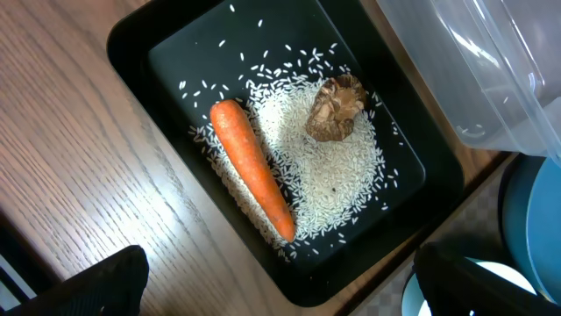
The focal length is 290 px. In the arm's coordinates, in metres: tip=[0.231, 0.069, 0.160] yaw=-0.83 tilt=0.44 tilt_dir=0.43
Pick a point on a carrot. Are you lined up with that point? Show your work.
Carrot: pixel (230, 122)
Going straight down, the gripper lands at: (256, 191)
Offset right in the image ≈ -0.022 m
Offset up in the image ≈ 0.056 m
Image right, in the arm's axes = (cos(yaw), sin(yaw)) = (cos(-0.83), sin(-0.83)) = (0.675, -0.738)
Image up, in the arm's axes = (-sin(yaw), cos(yaw)) = (0.738, 0.675)
Move = offset right * image right + offset up * image up = -0.022 * (0.675, -0.738) + 0.056 * (0.738, 0.675) = (0.026, 0.054) m
Target = tip + move = (0.231, 0.069) + (0.026, 0.054) = (0.257, 0.123) m
Length of the move = sqrt(0.026^2 + 0.054^2) = 0.060 m
Lined up (within 0.02 m)? 0.060 >= 0.02, so no
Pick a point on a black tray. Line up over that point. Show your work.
Black tray: pixel (164, 52)
Going straight down, the gripper lands at: (256, 191)
Offset right in the image ≈ -0.080 m
Offset up in the image ≈ 0.119 m
Image right, in the arm's axes = (cos(yaw), sin(yaw)) = (cos(-0.83), sin(-0.83)) = (0.675, -0.738)
Image up, in the arm's axes = (-sin(yaw), cos(yaw)) = (0.738, 0.675)
Move = offset right * image right + offset up * image up = -0.080 * (0.675, -0.738) + 0.119 * (0.738, 0.675) = (0.034, 0.139) m
Target = tip + move = (0.231, 0.069) + (0.034, 0.139) = (0.265, 0.208) m
Length of the move = sqrt(0.034^2 + 0.139^2) = 0.143 m
Lined up to begin with (within 0.02 m)? 0.143 >= 0.02, so no
